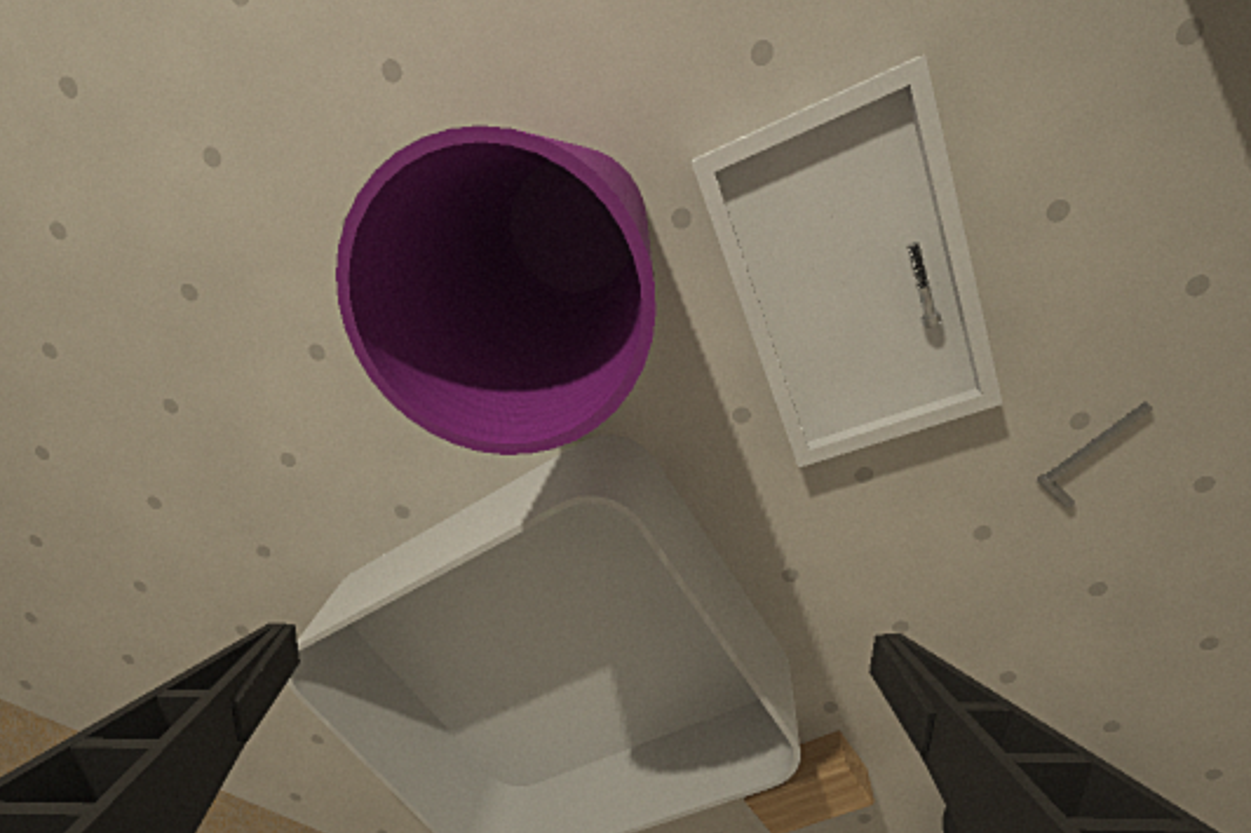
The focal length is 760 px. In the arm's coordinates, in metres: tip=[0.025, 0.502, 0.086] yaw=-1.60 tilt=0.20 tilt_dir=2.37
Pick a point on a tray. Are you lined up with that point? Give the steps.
Tray: pixel (848, 268)
Where the gripper would land: (653, 355)
Offset right in the image ≈ 0.065 m
Offset up in the image ≈ 0.035 m
Image right, in the arm's axes = (cos(yaw), sin(yaw)) = (cos(-1.60), sin(-1.60)) = (-0.029, -1.000)
Image up, in the arm's axes = (-sin(yaw), cos(yaw)) = (1.000, -0.029)
Move = offset right × image right + offset up × image up = 0.065 × (-0.029, -1.000) + 0.035 × (1.000, -0.029) = (0.033, -0.066) m
Target = tip + move = (0.025, 0.502) + (0.033, -0.066) = (0.058, 0.436) m
Length of the move = √(0.033² + (-0.066)²) = 0.074 m
Lined up (within 0.02 m)? 0.074 ≥ 0.02, so no
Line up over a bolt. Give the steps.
Bolt: pixel (923, 287)
Where the gripper would land: (653, 355)
Offset right in the image ≈ 0.089 m
Offset up in the image ≈ 0.031 m
Image right, in the arm's axes = (cos(yaw), sin(yaw)) = (cos(-1.60), sin(-1.60)) = (-0.029, -1.000)
Image up, in the arm's axes = (-sin(yaw), cos(yaw)) = (1.000, -0.029)
Move = offset right × image right + offset up × image up = 0.089 × (-0.029, -1.000) + 0.031 × (1.000, -0.029) = (0.028, -0.090) m
Target = tip + move = (0.025, 0.502) + (0.028, -0.090) = (0.053, 0.412) m
Length of the move = √(0.028² + (-0.090)²) = 0.094 m
Lined up before moving (within 0.02 m)? 0.094 ≥ 0.02, so no
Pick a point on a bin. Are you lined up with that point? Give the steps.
Bin: pixel (555, 665)
Where the gripper would land: (653, 355)
Offset right in the image ≈ -0.039 m
Offset up in the image ≈ -0.153 m
Image right, in the arm's axes = (cos(yaw), sin(yaw)) = (cos(-1.60), sin(-1.60)) = (-0.029, -1.000)
Image up, in the arm's axes = (-sin(yaw), cos(yaw)) = (1.000, -0.029)
Move = offset right × image right + offset up × image up = -0.039 × (-0.029, -1.000) + (-0.153) × (1.000, -0.029) = (-0.152, 0.043) m
Target = tip + move = (0.025, 0.502) + (-0.152, 0.043) = (-0.127, 0.545) m
Length of the move = √((-0.152)² + 0.043²) = 0.158 m
Lined up (within 0.02 m)? 0.158 ≥ 0.02, so no
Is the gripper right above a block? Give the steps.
Block: pixel (815, 787)
Where the gripper would land: (653, 355)
Offset right in the image ≈ 0.086 m
Offset up in the image ≈ -0.191 m
Image right, in the arm's axes = (cos(yaw), sin(yaw)) = (cos(-1.60), sin(-1.60)) = (-0.029, -1.000)
Image up, in the arm's axes = (-sin(yaw), cos(yaw)) = (1.000, -0.029)
Move = offset right × image right + offset up × image up = 0.086 × (-0.029, -1.000) + (-0.191) × (1.000, -0.029) = (-0.193, -0.080) m
Target = tip + move = (0.025, 0.502) + (-0.193, -0.080) = (-0.168, 0.422) m
Length of the move = √((-0.193)² + (-0.080)²) = 0.209 m
Lined up (within 0.02 m)? 0.209 ≥ 0.02, so no
